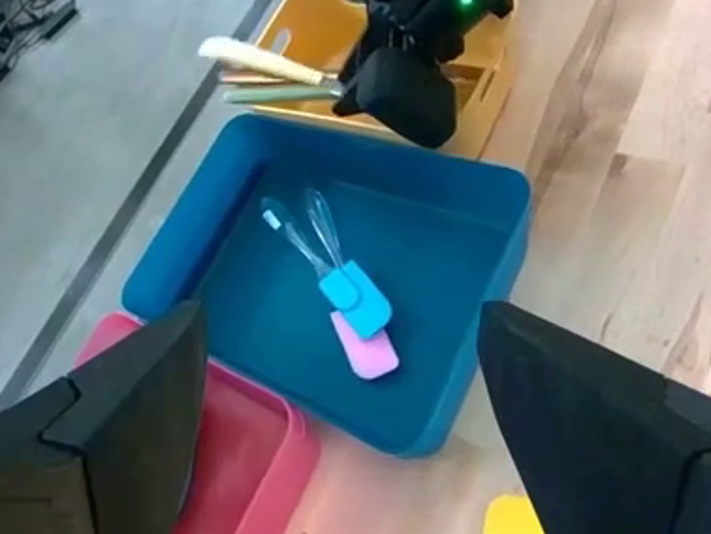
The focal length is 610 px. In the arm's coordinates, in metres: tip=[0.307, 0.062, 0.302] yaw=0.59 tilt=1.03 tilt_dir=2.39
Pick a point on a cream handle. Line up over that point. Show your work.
Cream handle: at (239, 57)
Going straight down, the gripper lands: below the image
Error right in the image ≈ -0.125 m
Error up in the image ≈ 0.350 m
Image right, in the arm's axes = (cos(yaw), sin(yaw)) = (cos(0.59), sin(0.59)) = (0.831, 0.556)
Image up, in the arm's axes = (-sin(yaw), cos(yaw)) = (-0.556, 0.831)
Move = error right × image right + error up × image up = -0.125 × (0.831, 0.556) + 0.350 × (-0.556, 0.831) = (-0.298, 0.221) m
Target = tip + move = (0.307, 0.062) + (-0.298, 0.221) = (0.009, 0.283) m
Length of the move = √((-0.298)² + 0.221²) = 0.371 m
Lined up before the move (within 0.02 m)? 0.371 ≥ 0.02, so no
